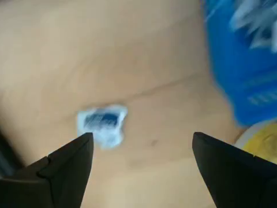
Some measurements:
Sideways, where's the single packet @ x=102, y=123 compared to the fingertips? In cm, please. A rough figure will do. left: 3
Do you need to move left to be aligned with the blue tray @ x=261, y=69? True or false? false
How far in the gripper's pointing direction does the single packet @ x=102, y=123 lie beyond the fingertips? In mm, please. 75
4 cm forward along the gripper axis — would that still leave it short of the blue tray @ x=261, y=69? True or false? true
